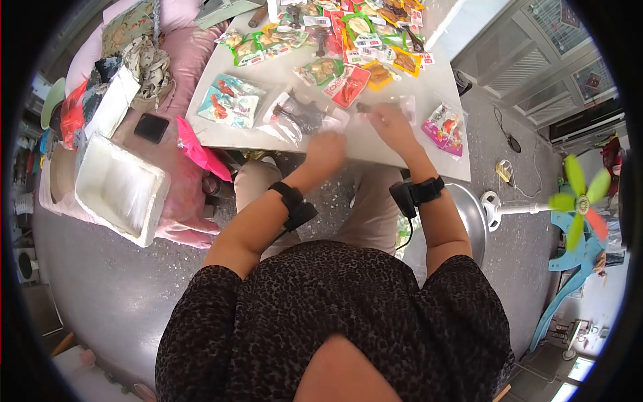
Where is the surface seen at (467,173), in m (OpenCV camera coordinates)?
(0.421, -0.081, 0.483)

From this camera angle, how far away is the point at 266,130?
41.6 cm

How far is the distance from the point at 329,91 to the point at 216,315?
499 mm

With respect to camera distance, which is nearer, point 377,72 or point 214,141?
point 214,141

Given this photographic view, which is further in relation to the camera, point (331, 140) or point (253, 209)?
point (331, 140)

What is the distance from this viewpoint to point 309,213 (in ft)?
1.312

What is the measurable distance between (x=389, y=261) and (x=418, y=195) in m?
0.148

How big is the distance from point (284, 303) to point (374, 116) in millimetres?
334

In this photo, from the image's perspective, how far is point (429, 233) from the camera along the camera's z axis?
34.1cm

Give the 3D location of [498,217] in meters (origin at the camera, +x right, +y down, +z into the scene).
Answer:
(1.163, 0.103, 0.983)

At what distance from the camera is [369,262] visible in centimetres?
25.9

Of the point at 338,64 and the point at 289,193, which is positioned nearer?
the point at 289,193

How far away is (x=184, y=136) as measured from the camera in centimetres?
40.7

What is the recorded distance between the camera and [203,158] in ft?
1.385

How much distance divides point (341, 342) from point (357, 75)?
54.3cm

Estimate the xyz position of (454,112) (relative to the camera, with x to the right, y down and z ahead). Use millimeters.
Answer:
(376, -255, 460)

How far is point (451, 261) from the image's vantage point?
247mm

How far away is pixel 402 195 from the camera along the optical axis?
1.184 ft

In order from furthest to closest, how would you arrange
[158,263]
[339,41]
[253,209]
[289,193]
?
[158,263] > [339,41] > [289,193] > [253,209]

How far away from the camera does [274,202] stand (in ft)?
1.126

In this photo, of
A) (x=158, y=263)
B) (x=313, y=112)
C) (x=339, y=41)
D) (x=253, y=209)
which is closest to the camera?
(x=253, y=209)

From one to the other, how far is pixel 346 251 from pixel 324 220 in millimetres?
608

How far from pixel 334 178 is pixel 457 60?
41.86 inches
